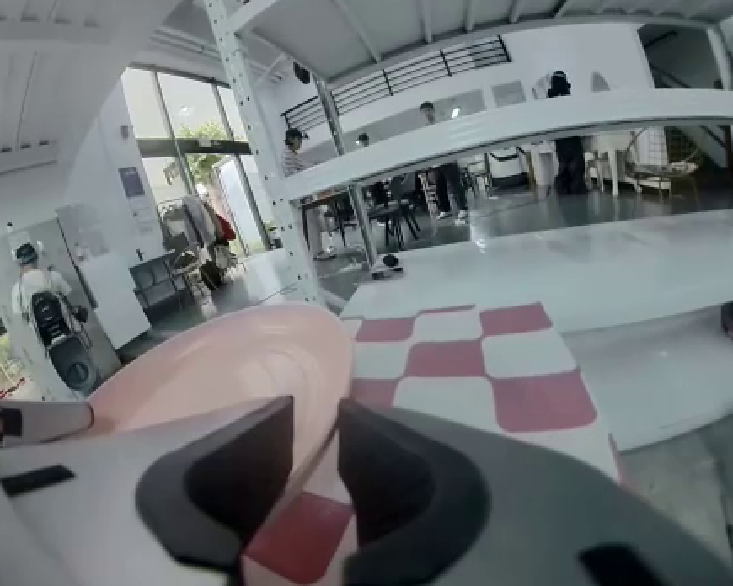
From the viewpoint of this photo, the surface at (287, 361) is 182 mm away.
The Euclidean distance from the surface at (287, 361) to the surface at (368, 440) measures 118 mm.
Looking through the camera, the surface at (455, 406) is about 221 mm away.
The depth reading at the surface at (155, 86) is 2726 mm.
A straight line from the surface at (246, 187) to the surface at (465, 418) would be 5980 mm long.
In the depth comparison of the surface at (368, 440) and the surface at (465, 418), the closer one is the surface at (368, 440).
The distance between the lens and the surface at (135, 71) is 2294 mm.
